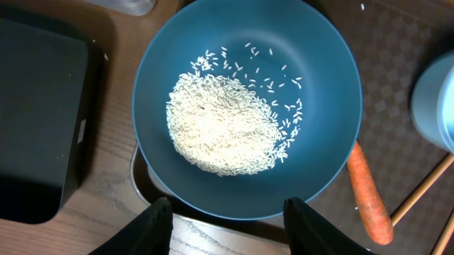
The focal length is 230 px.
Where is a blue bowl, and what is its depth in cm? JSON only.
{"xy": [281, 25], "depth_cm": 21.6}
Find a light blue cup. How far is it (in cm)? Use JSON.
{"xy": [433, 99], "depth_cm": 21.9}
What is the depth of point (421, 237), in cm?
28.6
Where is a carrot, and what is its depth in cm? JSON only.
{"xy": [374, 214], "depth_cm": 24.8}
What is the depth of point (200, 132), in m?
0.236
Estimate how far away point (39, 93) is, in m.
0.231
